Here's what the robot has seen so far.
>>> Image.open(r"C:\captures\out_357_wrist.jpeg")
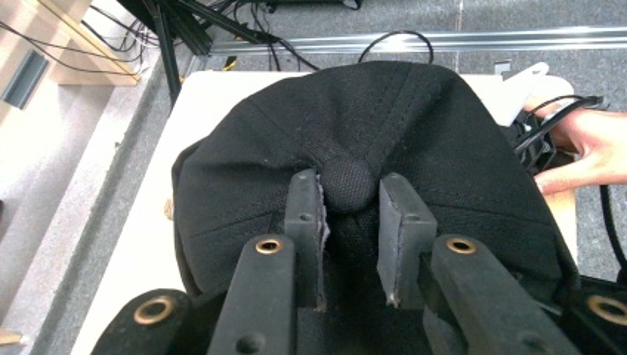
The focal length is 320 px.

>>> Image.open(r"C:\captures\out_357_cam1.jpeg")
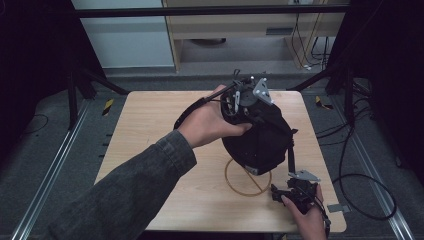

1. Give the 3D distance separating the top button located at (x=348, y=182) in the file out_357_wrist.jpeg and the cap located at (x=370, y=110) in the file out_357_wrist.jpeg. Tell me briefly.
About 0.04 m apart.
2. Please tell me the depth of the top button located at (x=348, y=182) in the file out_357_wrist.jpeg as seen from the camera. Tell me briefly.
0.10 m or so.
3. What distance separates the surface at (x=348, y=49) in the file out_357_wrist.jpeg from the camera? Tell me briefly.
1.30 m or so.
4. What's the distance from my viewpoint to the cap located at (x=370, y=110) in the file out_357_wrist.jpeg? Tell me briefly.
I'd estimate 0.13 m.
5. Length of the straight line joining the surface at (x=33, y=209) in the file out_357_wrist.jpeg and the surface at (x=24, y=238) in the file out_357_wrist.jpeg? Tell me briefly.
Somewhere around 0.13 m.
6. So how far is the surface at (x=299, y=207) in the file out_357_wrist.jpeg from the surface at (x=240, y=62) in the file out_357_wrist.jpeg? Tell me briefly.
Approximately 1.48 m.
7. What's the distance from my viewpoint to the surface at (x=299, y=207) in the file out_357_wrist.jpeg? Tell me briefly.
The camera is 0.08 m from the surface at (x=299, y=207) in the file out_357_wrist.jpeg.
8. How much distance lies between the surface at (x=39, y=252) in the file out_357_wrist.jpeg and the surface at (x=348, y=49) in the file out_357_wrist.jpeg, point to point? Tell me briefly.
That's roughly 1.52 m.
